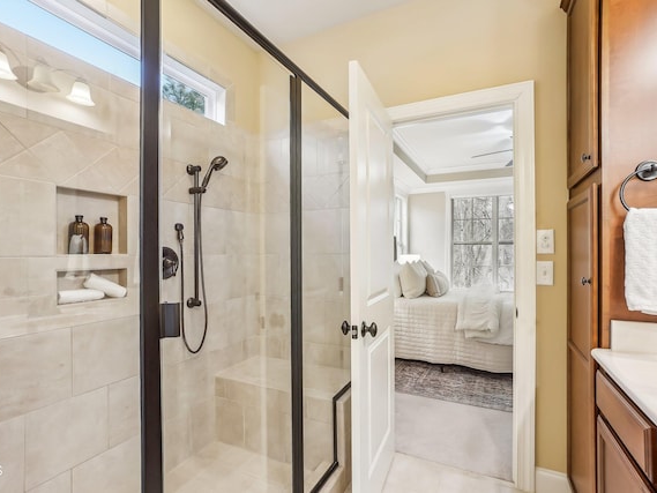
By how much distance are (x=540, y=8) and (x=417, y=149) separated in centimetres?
303

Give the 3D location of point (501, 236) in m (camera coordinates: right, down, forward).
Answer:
(3.04, -0.18, 5.80)

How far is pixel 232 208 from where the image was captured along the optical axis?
1886 mm

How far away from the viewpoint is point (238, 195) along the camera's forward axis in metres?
1.92

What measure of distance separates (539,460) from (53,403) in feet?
7.44

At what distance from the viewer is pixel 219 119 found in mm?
1841

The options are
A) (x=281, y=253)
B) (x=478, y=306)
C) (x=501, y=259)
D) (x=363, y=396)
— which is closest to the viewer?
(x=363, y=396)

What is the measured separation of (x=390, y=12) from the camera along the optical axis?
208 centimetres

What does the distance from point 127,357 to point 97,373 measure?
0.23m

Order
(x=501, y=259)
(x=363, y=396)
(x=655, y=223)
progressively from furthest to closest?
(x=501, y=259) > (x=363, y=396) > (x=655, y=223)

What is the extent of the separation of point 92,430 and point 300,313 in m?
1.00

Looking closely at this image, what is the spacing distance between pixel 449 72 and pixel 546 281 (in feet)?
4.19

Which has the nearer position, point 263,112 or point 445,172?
point 263,112

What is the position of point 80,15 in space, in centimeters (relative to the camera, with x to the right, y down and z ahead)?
(-100, -93, 137)

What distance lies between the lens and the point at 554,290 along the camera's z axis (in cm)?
170

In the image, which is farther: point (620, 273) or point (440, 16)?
point (440, 16)

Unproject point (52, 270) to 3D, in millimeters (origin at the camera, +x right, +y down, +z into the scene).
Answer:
(-1072, 95, 1318)

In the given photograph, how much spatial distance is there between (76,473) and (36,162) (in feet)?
4.08

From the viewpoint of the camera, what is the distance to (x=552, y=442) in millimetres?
1704

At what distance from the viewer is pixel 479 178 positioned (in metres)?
5.80

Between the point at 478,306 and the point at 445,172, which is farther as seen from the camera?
the point at 445,172

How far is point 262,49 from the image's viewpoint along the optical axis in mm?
1471

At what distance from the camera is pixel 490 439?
225cm
